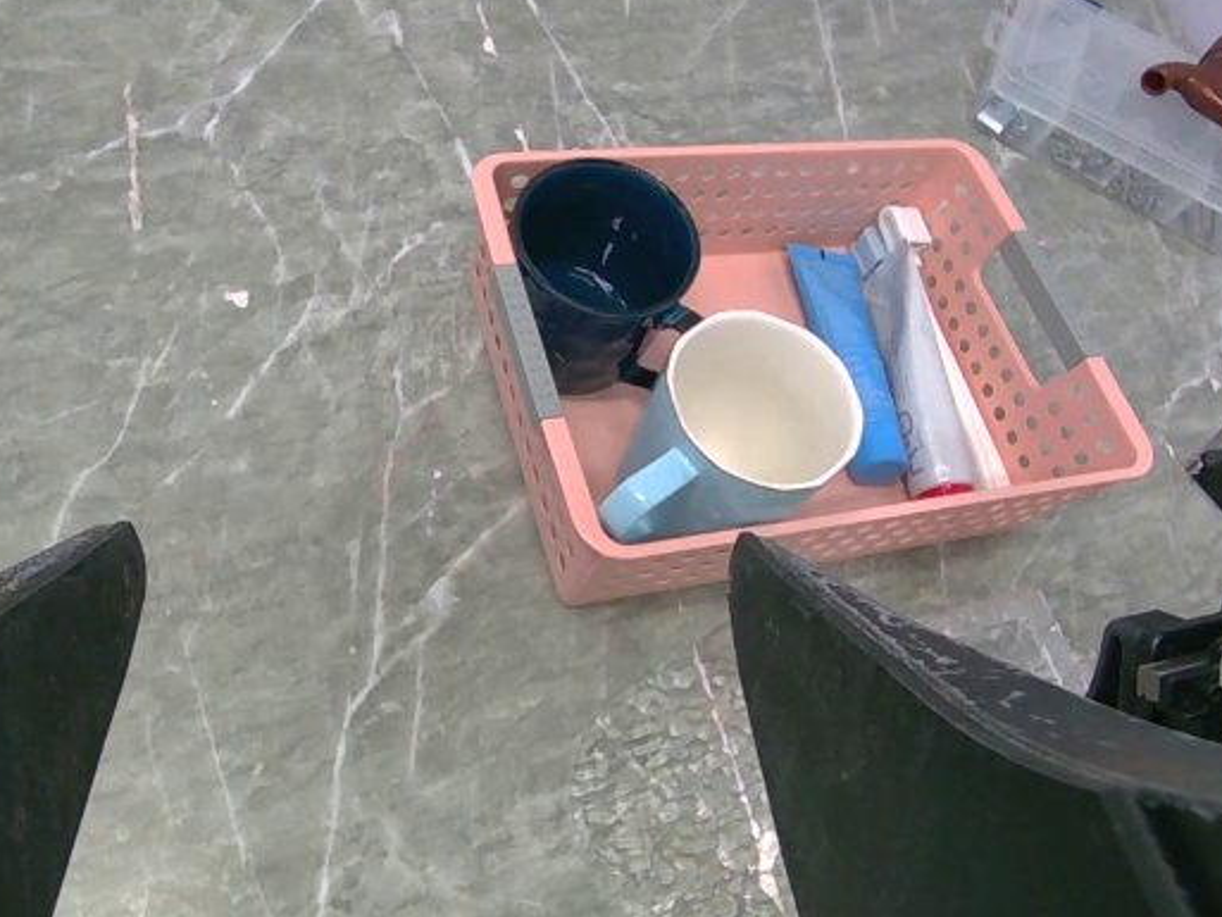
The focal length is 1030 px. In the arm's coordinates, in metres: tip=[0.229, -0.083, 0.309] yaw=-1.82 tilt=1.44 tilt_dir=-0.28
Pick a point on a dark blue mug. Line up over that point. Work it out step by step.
Dark blue mug: at (606, 236)
Where the gripper would land: (292, 868)
Offset right in the image ≈ 0.121 m
Offset up in the image ≈ 0.290 m
Image right, in the arm's axes = (cos(yaw), sin(yaw)) = (cos(-1.82), sin(-1.82)) = (-0.247, -0.969)
Image up, in the arm's axes = (-sin(yaw), cos(yaw)) = (0.969, -0.247)
Move = offset right · image right + offset up · image up = 0.121 · (-0.247, -0.969) + 0.290 · (0.969, -0.247) = (0.251, -0.189) m
Target = tip + move = (0.229, -0.083) + (0.251, -0.189) = (0.480, -0.272) m
Distance to move = √(0.251² + (-0.189)²) = 0.314 m
Lined up before moving (within 0.02 m)? 0.314 ≥ 0.02, so no
